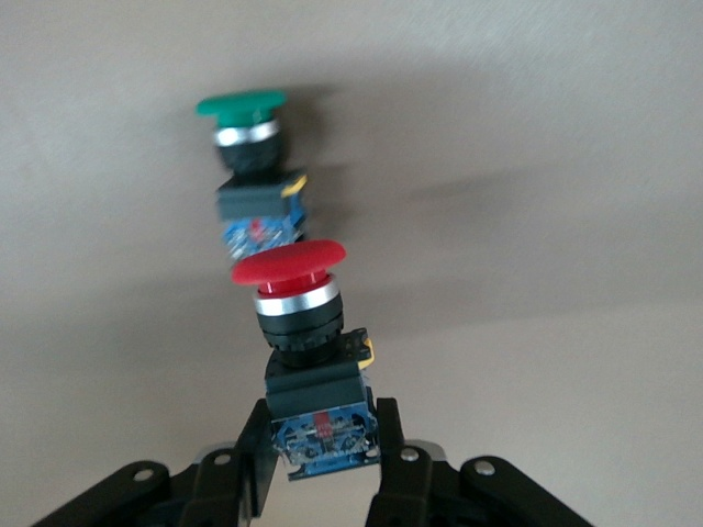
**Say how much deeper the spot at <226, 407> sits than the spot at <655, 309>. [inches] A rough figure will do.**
3

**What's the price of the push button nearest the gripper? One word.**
Unknown

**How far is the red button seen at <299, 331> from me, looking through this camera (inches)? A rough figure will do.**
6

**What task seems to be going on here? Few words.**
Gripping a red push button

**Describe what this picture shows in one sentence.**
A black two-fingered gripper is at a red mushroom-head push button, with a similar green one behind it on a plain light grey surface.

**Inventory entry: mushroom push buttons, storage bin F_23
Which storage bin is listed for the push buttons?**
The listed storage bin is F_23.

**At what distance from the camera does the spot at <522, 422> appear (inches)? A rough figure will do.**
10

